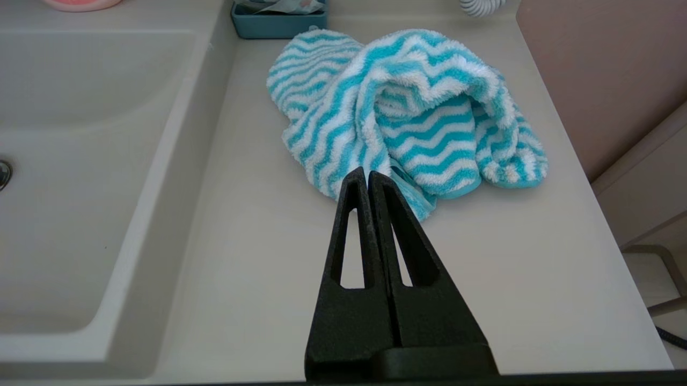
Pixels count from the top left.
Along the camera's viewing axis, the counter seen at (x=257, y=268) is 0.284 m out.
Measured from the camera, the spot at (x=598, y=267) is 0.280 m away.
Of the towel seen at (x=408, y=108) and the spot at (x=349, y=20), the one nearer the lens is the towel seen at (x=408, y=108).
The distance between the lens and the spot at (x=236, y=363) is 0.248 m.
The spot at (x=551, y=73) is at a depth of 0.501 m.
